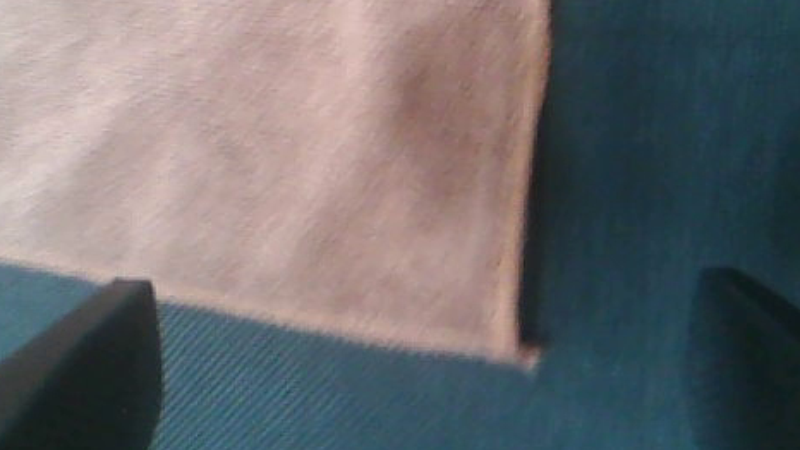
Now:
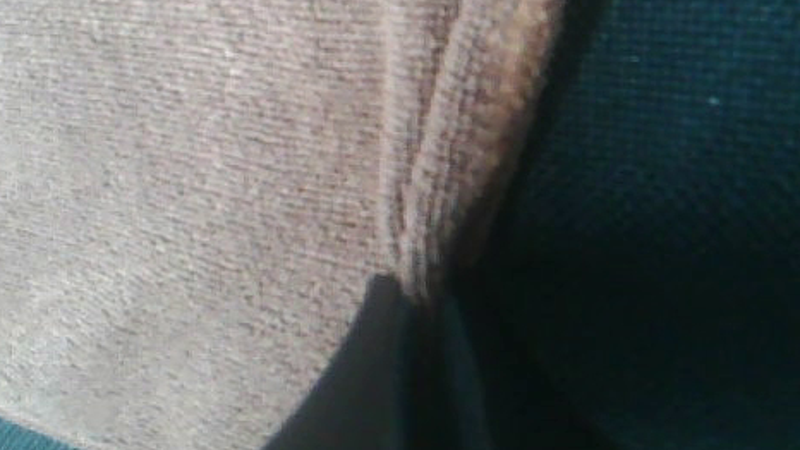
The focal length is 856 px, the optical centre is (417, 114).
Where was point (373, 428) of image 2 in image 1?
on the gripper
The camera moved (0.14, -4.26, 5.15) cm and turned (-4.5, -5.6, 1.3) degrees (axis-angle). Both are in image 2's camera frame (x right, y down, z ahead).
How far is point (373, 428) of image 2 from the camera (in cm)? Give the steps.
Same point in image 1: it moves with the camera, so can't triangulate
Depth by eye ≈ 7.9 cm
